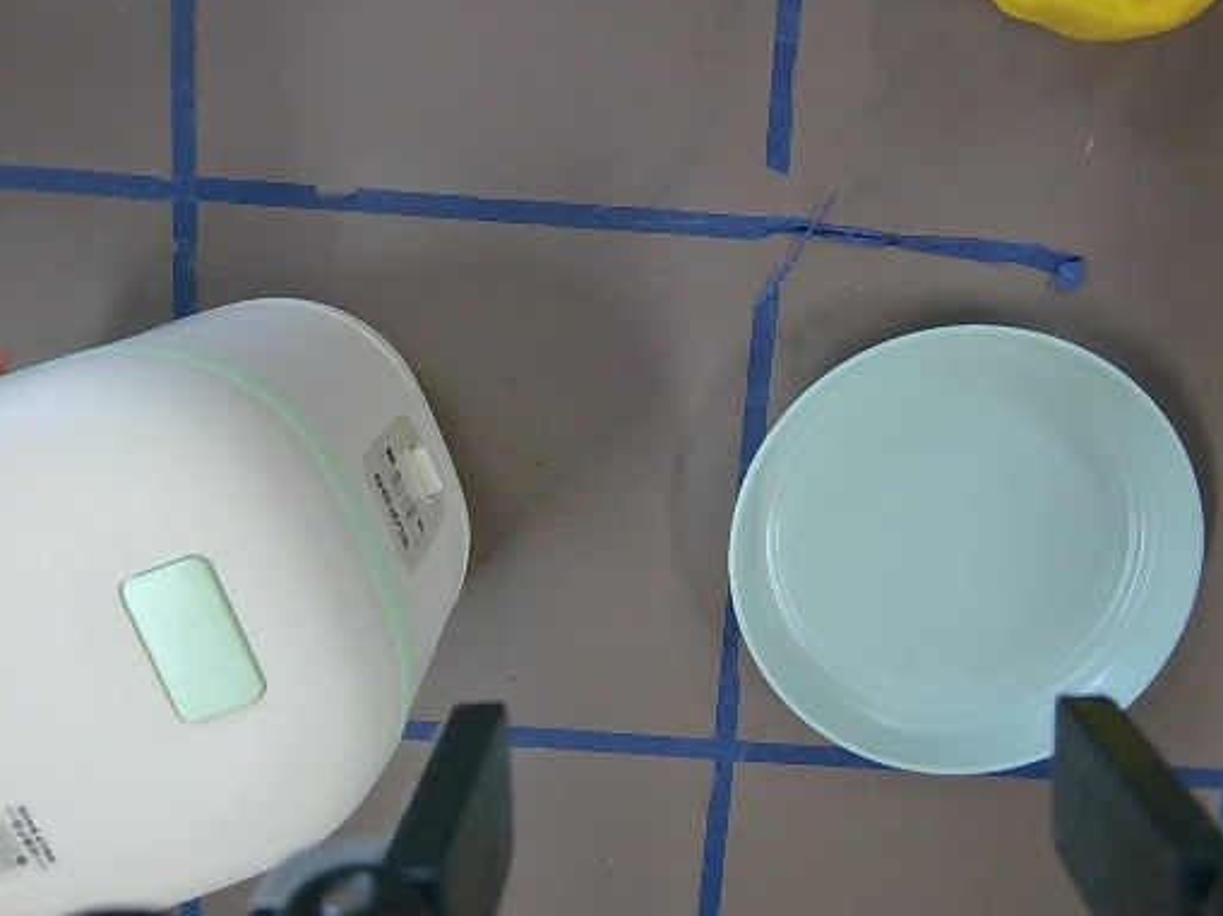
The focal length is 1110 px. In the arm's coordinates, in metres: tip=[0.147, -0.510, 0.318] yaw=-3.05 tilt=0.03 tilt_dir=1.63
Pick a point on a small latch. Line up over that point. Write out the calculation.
Small latch: pixel (416, 479)
Going straight down, the gripper lands at: (726, 382)
Error right in the image ≈ -0.112 m
Error up in the image ≈ -0.019 m
Image right, in the arm's axes = (cos(yaw), sin(yaw)) = (cos(-3.05), sin(-3.05)) = (-0.996, -0.091)
Image up, in the arm's axes = (-sin(yaw), cos(yaw)) = (0.091, -0.996)
Move = error right × image right + error up × image up = -0.112 × (-0.996, -0.091) + (-0.019) × (0.091, -0.996) = (0.110, 0.029) m
Target = tip + move = (0.147, -0.510) + (0.110, 0.029) = (0.257, -0.481) m
Length of the move = √(0.110² + 0.029²) = 0.114 m
Lined up to begin with (within 0.02 m)? 0.114 ≥ 0.02, so no
